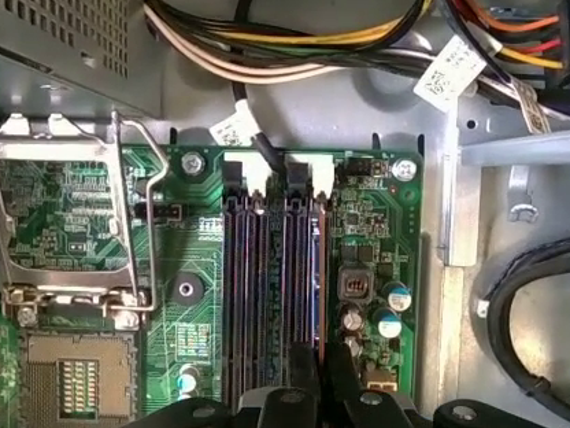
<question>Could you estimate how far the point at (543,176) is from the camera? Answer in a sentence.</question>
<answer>The point at (543,176) is at a depth of 19.9 cm.</answer>
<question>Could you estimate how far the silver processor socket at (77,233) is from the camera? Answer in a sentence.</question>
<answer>The silver processor socket at (77,233) is at a depth of 18.6 cm.</answer>
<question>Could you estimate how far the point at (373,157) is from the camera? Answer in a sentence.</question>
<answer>The point at (373,157) is at a depth of 18.4 cm.</answer>
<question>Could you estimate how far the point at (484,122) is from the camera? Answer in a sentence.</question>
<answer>The point at (484,122) is at a depth of 18.7 cm.</answer>
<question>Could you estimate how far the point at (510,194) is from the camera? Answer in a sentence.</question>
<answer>The point at (510,194) is at a depth of 19.8 cm.</answer>
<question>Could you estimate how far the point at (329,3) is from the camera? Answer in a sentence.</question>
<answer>The point at (329,3) is at a depth of 18.9 cm.</answer>
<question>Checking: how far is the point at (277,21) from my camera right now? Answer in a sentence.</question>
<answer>The point at (277,21) sits 18.9 cm from the camera.</answer>
